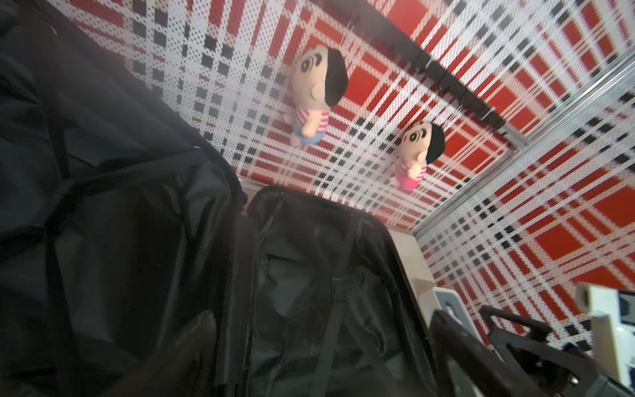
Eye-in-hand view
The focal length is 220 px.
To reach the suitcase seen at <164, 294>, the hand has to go left.
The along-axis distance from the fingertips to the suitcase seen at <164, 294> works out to 153 mm.
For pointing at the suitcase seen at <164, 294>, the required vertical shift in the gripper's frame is down.
